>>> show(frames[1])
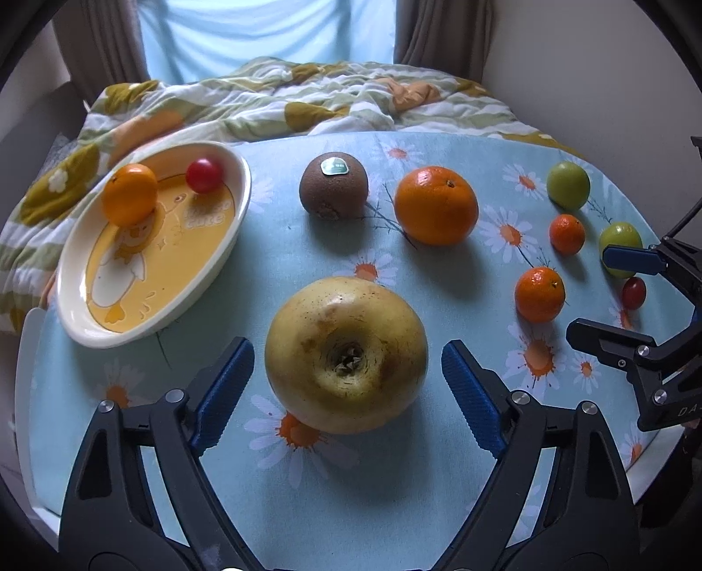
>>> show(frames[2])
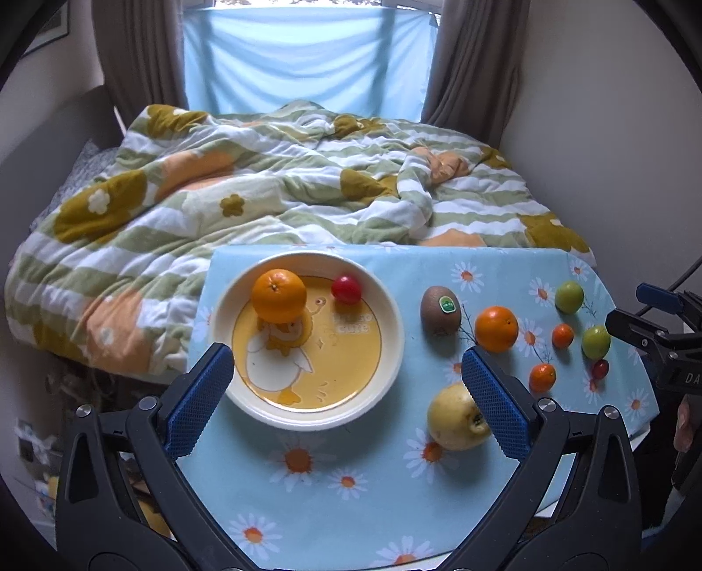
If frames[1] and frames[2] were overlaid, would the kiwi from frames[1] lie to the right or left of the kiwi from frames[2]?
Left.
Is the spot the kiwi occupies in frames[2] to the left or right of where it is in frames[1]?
Right.
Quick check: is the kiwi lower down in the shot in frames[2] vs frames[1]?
Yes.
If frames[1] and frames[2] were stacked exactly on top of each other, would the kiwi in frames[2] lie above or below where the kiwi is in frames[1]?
Below.
